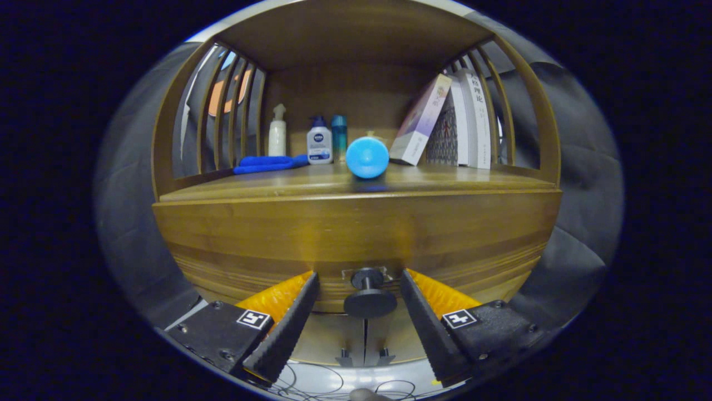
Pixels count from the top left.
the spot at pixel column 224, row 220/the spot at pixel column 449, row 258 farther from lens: The spot at pixel column 449, row 258.
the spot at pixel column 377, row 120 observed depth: 0.430 m.
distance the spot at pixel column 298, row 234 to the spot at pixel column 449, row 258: 0.127 m.
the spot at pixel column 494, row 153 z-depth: 0.267 m.
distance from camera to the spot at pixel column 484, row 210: 0.122 m.
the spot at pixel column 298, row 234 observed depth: 0.121 m.
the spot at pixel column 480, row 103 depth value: 0.242 m.
